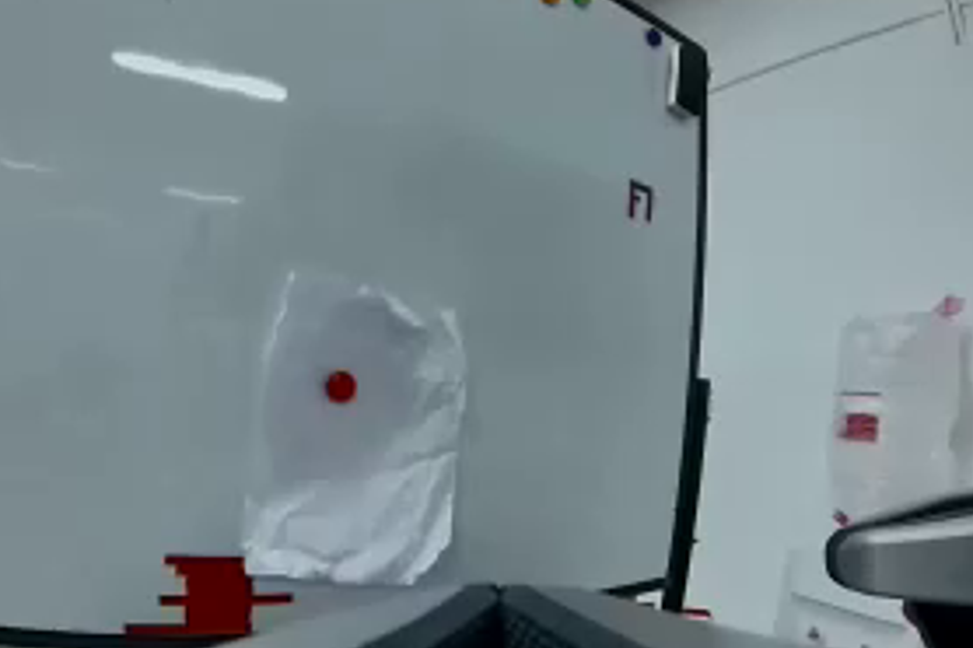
the paper breadth = 20.8 cm.
the paper longest visible dimension = 29.9 cm.
